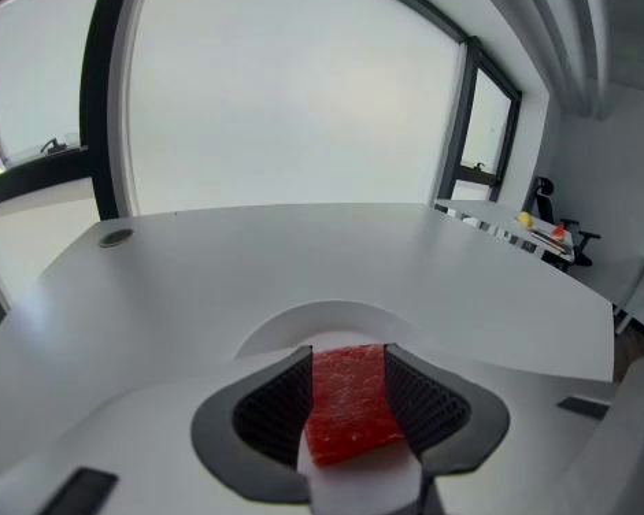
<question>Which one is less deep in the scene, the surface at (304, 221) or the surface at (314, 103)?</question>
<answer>the surface at (304, 221)</answer>
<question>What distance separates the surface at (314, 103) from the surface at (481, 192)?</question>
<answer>154.3 cm</answer>
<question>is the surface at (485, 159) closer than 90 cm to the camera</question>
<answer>no</answer>
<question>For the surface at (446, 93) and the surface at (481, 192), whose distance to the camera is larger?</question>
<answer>the surface at (481, 192)</answer>
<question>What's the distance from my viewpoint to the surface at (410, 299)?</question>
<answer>22.1 cm</answer>
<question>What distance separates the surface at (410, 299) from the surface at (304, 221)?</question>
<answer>24.8 cm</answer>
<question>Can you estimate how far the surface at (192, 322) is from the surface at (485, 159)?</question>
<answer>190.6 cm</answer>
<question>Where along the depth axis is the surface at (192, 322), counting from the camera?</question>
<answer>17.4 cm</answer>
